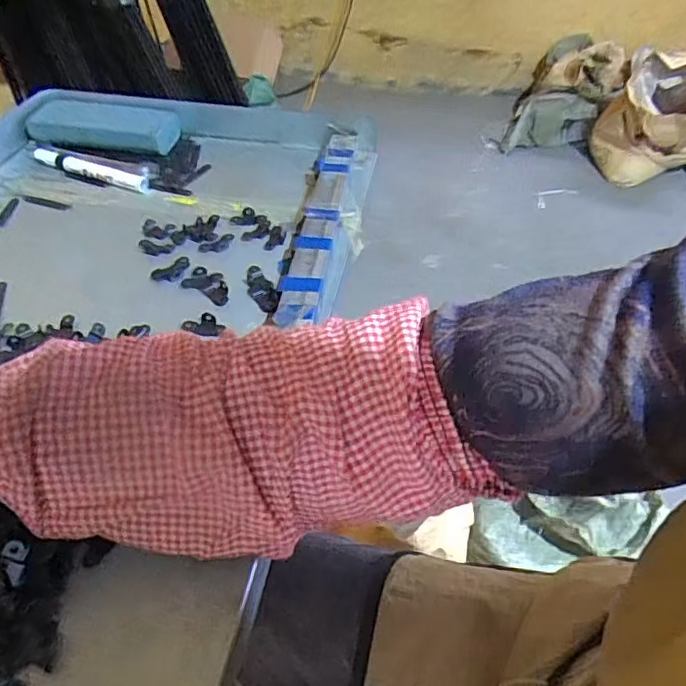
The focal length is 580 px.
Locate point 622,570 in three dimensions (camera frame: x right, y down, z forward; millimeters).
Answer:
(222, 181, 463)

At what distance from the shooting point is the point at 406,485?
0.969 feet

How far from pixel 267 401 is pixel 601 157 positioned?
7.247ft

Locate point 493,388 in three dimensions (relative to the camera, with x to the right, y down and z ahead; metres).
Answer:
(0.067, 0.020, 0.261)

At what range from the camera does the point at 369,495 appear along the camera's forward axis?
0.29 m

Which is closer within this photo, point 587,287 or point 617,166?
point 587,287

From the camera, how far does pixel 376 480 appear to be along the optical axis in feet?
0.95

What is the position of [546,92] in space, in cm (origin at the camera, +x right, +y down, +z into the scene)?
(79.0, -97.3, 226.7)

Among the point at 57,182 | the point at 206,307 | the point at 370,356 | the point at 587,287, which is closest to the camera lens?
the point at 587,287

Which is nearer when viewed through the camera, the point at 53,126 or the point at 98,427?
the point at 98,427

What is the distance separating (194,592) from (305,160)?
46.9 centimetres

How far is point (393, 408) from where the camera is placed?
0.920ft

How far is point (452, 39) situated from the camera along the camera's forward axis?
8.087 ft

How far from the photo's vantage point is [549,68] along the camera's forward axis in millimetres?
2380

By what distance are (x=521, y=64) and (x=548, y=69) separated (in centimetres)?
18.3

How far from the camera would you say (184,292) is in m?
0.48

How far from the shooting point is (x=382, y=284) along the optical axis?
5.488 feet

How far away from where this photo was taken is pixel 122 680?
11.23 inches

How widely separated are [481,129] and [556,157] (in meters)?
0.34

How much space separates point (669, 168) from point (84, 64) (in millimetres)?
1971

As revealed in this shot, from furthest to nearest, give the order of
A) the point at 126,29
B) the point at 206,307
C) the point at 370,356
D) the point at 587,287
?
the point at 126,29 > the point at 206,307 > the point at 370,356 > the point at 587,287

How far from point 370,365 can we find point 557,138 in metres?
2.29

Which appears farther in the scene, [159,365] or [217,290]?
[217,290]
